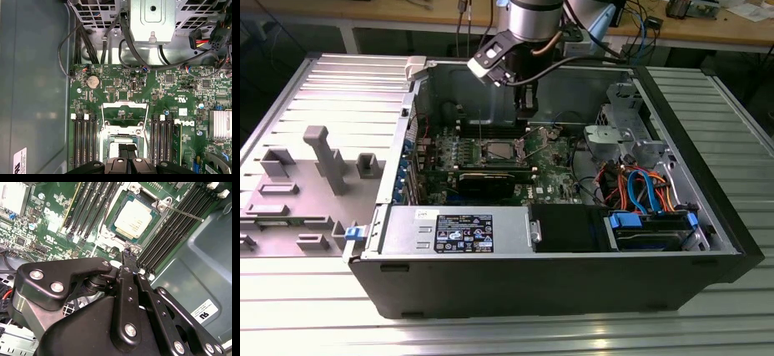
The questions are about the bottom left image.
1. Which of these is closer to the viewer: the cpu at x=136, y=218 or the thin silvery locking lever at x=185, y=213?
the thin silvery locking lever
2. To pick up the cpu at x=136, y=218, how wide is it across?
It measures about 4.2 centimeters.
